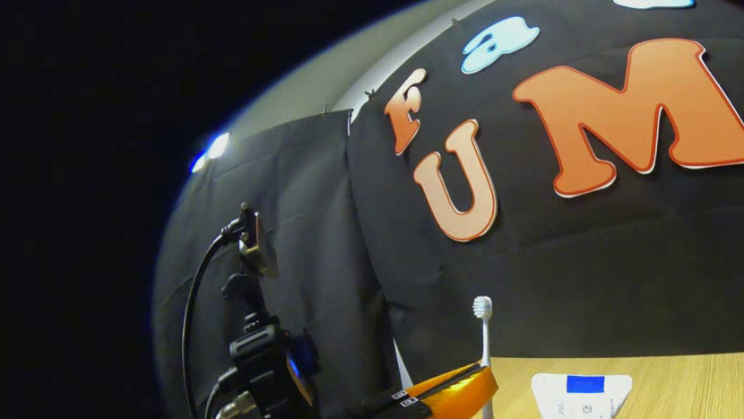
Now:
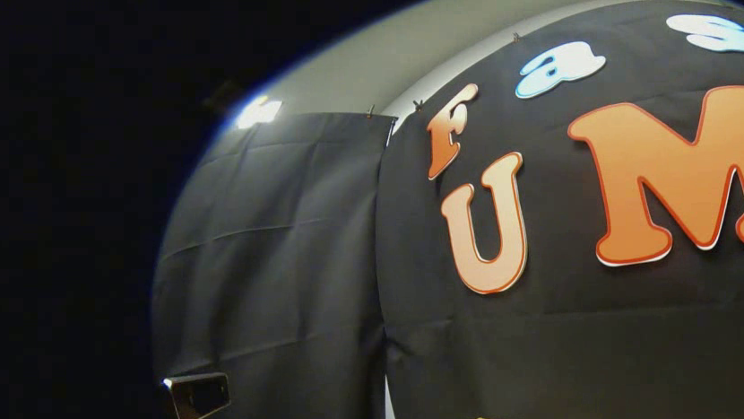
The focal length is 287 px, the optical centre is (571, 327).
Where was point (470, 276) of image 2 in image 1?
[451, 229]
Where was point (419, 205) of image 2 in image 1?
[392, 178]
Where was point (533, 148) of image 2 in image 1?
[486, 114]
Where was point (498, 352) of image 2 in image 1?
[489, 290]
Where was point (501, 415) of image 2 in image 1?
[502, 350]
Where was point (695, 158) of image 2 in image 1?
[625, 102]
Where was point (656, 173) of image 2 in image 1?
[594, 118]
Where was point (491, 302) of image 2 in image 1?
[474, 247]
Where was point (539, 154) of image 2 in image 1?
[491, 118]
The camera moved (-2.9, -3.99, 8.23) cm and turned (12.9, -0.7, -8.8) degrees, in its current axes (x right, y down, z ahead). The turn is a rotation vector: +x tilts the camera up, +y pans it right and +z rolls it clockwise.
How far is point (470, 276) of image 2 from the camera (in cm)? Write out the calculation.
In image 1: (451, 229)
Lens distortion: too large to triangulate
Estimated depth: about 65.2 cm
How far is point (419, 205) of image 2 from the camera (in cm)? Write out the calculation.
In image 1: (392, 178)
Lens distortion: too large to triangulate
Estimated depth: about 71.0 cm
